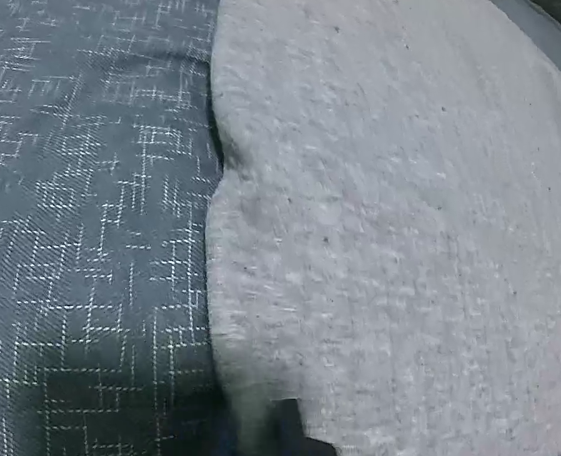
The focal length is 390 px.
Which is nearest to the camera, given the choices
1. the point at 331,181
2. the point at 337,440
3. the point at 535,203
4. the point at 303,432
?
the point at 303,432

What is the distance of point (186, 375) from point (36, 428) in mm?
54

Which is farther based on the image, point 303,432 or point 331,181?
point 331,181

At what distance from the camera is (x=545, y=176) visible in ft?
0.99

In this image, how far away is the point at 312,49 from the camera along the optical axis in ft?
0.70

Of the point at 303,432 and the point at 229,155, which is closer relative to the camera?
the point at 303,432

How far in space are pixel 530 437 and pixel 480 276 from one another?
10.3cm

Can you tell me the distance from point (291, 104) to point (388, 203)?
6.7 centimetres

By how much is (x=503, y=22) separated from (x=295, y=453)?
0.64 metres

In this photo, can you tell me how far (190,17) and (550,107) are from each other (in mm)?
450

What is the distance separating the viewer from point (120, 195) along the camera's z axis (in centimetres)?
13.4

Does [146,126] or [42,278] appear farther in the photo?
[146,126]

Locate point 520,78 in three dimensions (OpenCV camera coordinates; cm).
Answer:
(29.2, -19.9, 38.4)

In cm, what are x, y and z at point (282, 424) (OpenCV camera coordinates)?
(0.1, 5.6, 10.0)

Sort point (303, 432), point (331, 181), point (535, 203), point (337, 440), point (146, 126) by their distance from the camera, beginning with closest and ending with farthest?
1. point (303, 432)
2. point (337, 440)
3. point (146, 126)
4. point (331, 181)
5. point (535, 203)

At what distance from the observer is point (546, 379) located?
0.19 metres

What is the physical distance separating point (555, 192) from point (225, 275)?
33.2cm

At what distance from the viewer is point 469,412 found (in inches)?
6.12

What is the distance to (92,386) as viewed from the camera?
0.338ft

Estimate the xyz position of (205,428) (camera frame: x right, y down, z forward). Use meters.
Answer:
(-0.025, 0.065, 0.113)

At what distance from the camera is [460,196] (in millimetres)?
214

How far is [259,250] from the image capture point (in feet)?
0.47

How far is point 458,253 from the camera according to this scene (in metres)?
0.19
